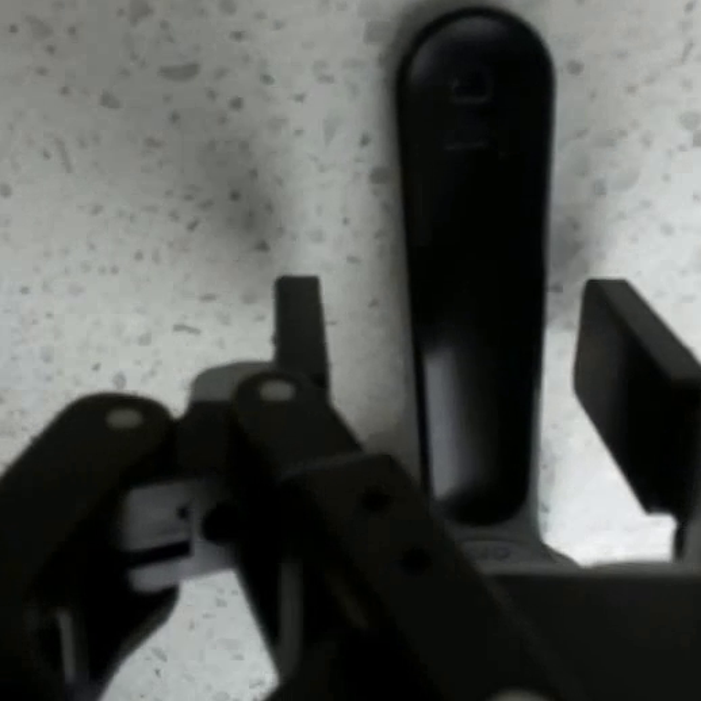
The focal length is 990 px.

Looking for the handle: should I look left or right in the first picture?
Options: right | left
right
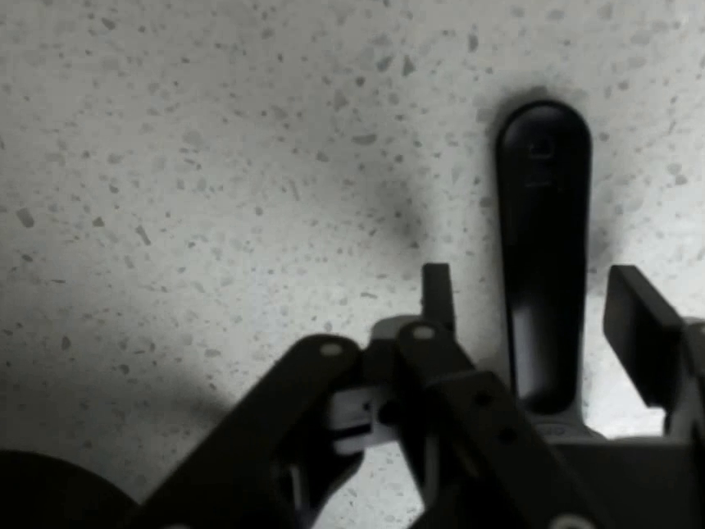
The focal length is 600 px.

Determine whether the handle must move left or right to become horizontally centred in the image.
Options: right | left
left
